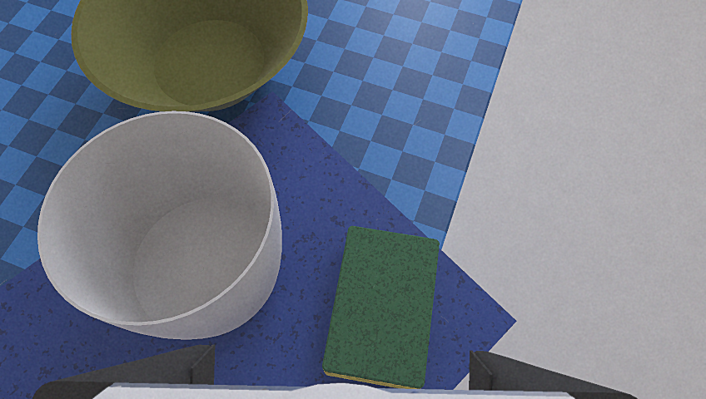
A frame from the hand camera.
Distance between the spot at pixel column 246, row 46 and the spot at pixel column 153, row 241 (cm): 19.8 centimetres
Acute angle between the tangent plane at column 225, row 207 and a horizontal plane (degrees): 0°
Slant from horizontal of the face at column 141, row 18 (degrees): 55°
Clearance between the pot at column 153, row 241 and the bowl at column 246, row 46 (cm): 3.1 centimetres
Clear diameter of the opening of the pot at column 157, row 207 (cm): 13.1 centimetres
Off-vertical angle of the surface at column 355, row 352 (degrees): 90°
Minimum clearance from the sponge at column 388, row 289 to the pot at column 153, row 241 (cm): 4.3 centimetres
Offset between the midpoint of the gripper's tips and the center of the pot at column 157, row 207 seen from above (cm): 14.8 centimetres
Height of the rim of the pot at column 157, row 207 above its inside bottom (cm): 10.5 centimetres
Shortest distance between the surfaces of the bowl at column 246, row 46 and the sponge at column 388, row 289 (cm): 12.5 centimetres
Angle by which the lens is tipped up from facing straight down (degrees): 25°
